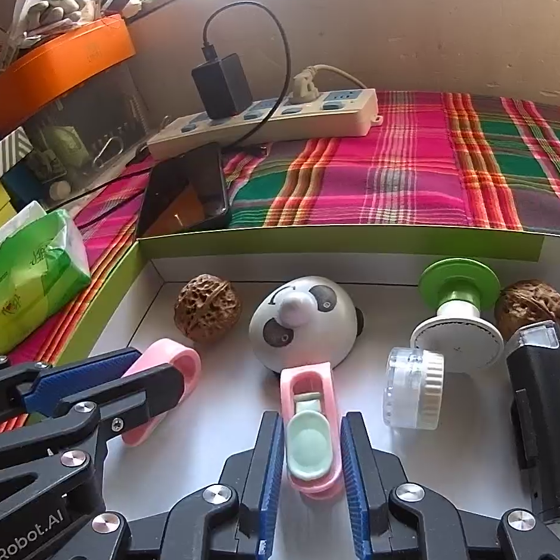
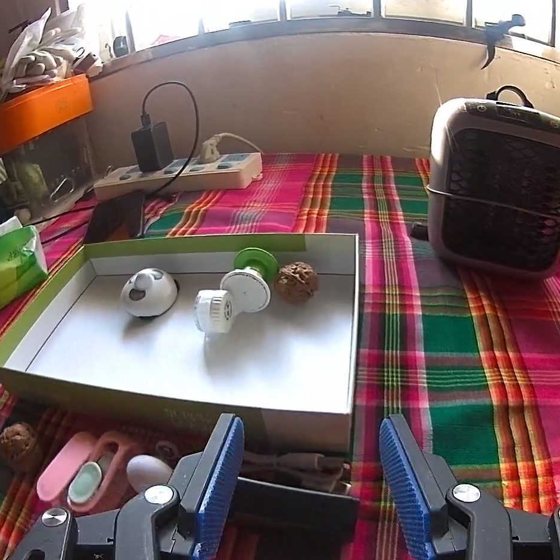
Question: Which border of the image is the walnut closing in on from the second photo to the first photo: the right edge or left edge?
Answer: Left edge.

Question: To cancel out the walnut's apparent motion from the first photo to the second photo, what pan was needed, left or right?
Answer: Right.

